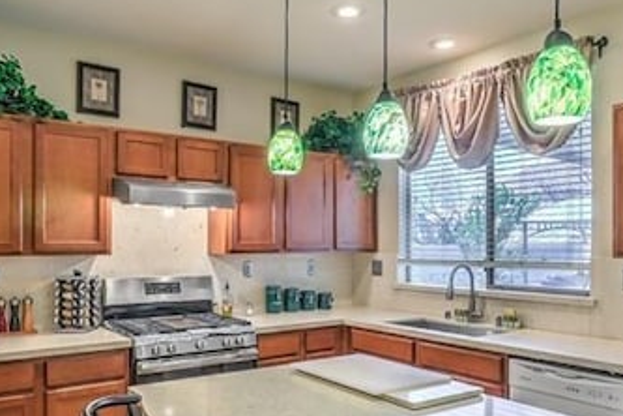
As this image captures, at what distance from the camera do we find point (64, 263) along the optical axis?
3596 mm

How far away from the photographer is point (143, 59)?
405 cm

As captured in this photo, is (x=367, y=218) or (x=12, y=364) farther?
(x=367, y=218)

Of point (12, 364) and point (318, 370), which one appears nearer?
point (318, 370)

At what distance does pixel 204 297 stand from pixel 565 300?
2445 mm

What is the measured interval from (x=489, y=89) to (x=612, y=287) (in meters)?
1.52

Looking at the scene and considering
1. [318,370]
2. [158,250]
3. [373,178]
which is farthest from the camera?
[373,178]

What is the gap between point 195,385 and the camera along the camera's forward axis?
2180 mm

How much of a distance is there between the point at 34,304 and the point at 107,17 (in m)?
1.80

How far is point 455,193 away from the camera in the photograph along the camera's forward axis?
4.34 metres

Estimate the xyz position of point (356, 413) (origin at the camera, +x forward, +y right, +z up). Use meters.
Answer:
(1.84, 0.15, -0.68)

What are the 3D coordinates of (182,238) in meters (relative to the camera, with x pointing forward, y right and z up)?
(4.12, -0.94, -0.23)

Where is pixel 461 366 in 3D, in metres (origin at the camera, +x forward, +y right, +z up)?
(3.34, 0.88, -0.94)

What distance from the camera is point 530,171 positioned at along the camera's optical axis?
3862mm

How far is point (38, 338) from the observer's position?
10.4 ft

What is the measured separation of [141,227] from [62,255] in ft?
1.96

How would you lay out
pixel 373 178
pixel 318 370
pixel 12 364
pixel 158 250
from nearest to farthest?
pixel 318 370 < pixel 12 364 < pixel 158 250 < pixel 373 178

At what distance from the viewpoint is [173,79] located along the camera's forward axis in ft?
13.8

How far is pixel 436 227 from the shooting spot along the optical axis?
4468 mm

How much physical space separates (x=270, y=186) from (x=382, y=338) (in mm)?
1382

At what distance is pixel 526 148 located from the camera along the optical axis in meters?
3.75

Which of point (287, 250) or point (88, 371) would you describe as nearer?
point (88, 371)

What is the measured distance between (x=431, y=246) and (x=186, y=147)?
202 centimetres
